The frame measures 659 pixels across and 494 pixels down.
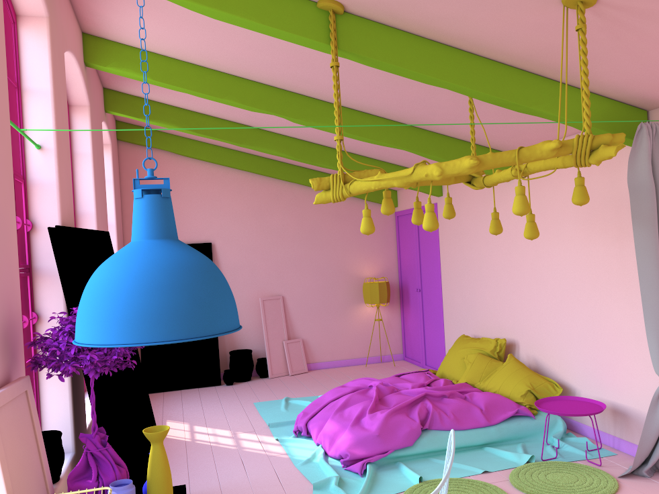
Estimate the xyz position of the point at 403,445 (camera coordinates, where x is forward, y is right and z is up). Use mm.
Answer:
(5325, 665, -1786)

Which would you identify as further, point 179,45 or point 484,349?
point 484,349

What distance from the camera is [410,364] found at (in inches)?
388

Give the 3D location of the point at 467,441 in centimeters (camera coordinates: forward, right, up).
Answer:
(553, 129, -182)

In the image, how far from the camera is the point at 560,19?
373 centimetres

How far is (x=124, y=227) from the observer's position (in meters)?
9.18

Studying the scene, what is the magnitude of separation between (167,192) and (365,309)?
840 centimetres

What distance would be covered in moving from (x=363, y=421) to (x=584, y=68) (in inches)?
144

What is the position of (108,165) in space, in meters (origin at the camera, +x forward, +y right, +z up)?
(8.16, -3.01, 1.11)

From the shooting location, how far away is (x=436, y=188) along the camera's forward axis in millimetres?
8513

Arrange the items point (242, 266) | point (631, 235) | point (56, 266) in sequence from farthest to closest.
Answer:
point (242, 266), point (631, 235), point (56, 266)

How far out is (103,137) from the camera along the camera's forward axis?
26.3ft

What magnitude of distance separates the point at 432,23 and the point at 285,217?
19.7ft

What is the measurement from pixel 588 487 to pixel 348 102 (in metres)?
4.09

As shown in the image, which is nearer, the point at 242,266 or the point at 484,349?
the point at 484,349

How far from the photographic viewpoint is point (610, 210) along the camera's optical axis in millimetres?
5320

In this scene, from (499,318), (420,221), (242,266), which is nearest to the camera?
(420,221)

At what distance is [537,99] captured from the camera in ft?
15.0

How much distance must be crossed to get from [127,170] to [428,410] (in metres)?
6.05

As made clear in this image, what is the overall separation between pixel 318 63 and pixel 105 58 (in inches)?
81.7

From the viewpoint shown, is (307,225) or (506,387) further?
(307,225)

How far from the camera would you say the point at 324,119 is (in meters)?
6.21

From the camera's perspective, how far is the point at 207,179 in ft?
31.2
